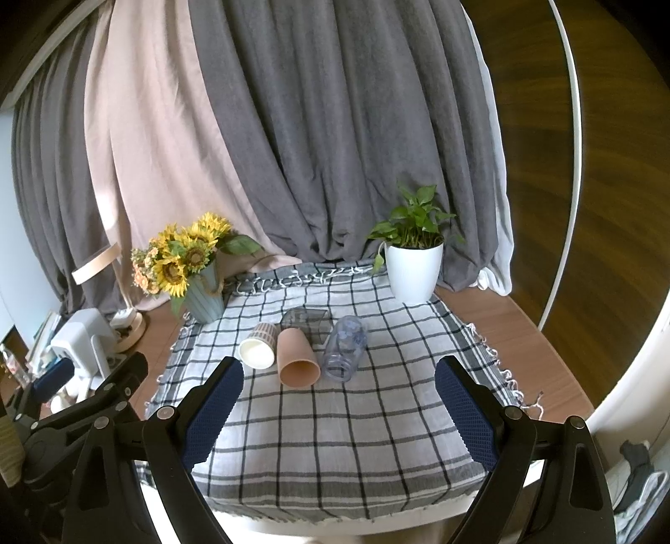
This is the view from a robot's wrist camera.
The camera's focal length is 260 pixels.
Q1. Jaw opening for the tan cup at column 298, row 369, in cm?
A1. 6.9 cm

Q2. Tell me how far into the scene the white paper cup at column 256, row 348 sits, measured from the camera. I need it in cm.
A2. 47.3 cm

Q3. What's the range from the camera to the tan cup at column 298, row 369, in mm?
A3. 459 mm

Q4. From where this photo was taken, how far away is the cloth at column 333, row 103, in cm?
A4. 47.0 cm

